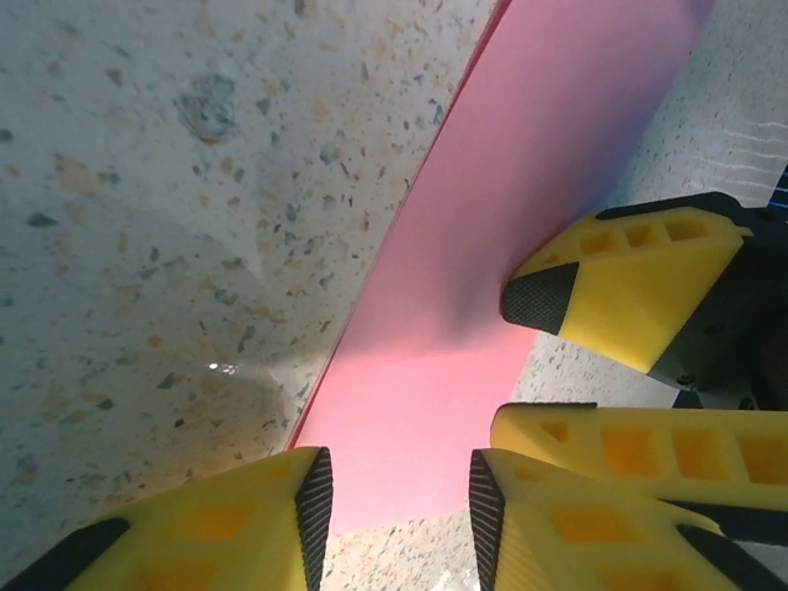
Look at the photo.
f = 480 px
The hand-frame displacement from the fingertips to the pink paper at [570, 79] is 1.7 in to the right, 2.6 in up and 2.8 in forward.
